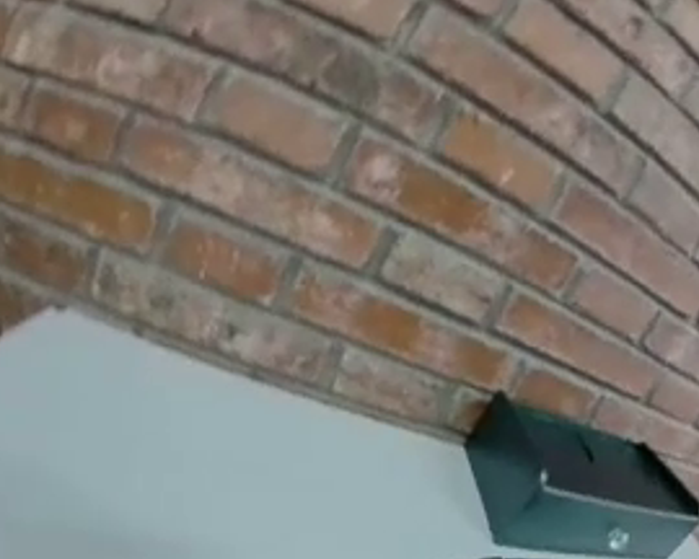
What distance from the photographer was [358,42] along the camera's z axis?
32.0 cm

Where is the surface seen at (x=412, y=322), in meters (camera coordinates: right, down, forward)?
(0.058, 0.039, 0.369)

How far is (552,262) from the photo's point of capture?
345 millimetres

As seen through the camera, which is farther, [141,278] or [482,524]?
[141,278]

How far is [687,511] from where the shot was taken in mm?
255

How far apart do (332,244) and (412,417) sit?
193 millimetres

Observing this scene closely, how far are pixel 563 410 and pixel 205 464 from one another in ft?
1.195

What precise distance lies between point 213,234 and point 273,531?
24.5cm

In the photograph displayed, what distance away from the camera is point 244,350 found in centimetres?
38.8

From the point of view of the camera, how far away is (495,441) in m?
0.335

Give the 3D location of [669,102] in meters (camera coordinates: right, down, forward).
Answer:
(0.290, -0.197, 0.296)

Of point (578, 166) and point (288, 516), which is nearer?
point (288, 516)

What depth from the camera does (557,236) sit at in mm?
339

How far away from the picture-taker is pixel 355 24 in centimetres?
31.6

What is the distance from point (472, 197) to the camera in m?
0.340

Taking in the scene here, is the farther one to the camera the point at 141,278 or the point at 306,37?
the point at 141,278

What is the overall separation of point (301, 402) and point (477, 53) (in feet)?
1.157

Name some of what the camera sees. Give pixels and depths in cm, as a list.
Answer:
- dark green box (578, 490): 25.0 cm
